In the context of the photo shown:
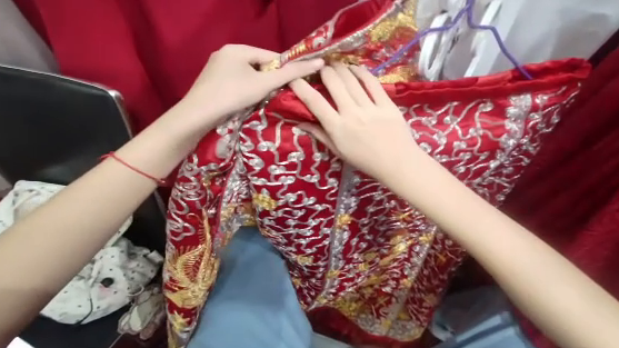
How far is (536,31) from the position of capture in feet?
1.725

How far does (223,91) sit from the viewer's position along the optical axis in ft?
0.873

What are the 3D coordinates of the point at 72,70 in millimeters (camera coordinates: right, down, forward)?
(-321, -190, 475)

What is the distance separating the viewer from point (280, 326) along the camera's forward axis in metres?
0.543

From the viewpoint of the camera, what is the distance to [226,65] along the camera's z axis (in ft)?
0.906

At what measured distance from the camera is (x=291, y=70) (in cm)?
29.1

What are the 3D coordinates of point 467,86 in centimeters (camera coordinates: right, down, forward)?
(16.1, -11.9, 33.6)

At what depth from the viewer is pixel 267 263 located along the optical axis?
0.611m

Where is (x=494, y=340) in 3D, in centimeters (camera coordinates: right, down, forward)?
(25.2, 29.4, 50.1)

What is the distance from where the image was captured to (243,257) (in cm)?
59.0

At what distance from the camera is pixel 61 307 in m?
0.601

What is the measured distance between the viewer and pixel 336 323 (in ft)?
3.259
